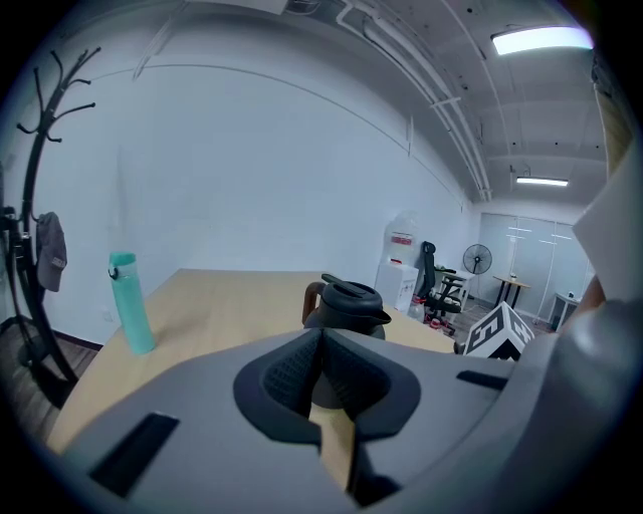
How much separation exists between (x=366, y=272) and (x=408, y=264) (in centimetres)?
45.9

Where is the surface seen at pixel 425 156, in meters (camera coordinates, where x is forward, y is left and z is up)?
(1.736, -1.486, 1.430)

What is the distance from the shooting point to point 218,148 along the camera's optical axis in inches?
28.50

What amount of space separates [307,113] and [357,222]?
3.245 ft

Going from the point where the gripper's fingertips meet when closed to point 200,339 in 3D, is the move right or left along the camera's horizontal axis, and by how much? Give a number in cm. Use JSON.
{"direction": "left", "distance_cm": 33.9}

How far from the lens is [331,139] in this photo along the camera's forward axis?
1057 mm

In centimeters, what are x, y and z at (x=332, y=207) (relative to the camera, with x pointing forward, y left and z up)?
(117.0, -7.0, 37.2)

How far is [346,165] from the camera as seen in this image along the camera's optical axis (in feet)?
3.808

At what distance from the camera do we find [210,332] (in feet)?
1.145

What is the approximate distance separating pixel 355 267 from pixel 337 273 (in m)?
0.202

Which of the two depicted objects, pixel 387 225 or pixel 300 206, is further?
pixel 387 225

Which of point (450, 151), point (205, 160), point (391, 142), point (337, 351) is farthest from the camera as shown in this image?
point (450, 151)

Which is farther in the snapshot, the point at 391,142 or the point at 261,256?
the point at 391,142

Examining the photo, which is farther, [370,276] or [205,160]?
[370,276]

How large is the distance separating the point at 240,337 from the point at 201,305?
9.71 inches

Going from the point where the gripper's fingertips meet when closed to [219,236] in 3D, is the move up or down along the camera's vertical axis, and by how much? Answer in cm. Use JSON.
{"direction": "up", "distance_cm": 16.5}

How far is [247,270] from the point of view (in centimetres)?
95.8

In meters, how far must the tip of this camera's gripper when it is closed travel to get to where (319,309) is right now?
0.123

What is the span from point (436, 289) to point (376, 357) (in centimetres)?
275.4

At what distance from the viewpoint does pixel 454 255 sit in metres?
2.747

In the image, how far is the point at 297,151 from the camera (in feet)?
3.153

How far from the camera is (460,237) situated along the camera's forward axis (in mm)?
2816

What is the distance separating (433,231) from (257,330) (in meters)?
2.616

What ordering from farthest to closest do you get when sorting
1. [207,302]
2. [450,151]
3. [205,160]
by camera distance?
[450,151] → [205,160] → [207,302]

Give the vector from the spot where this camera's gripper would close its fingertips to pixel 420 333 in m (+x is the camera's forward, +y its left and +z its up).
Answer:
(0.375, -0.364, -0.252)

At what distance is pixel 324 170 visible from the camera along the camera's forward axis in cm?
108.1

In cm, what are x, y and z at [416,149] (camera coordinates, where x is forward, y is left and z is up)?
(161.3, -125.3, 141.8)
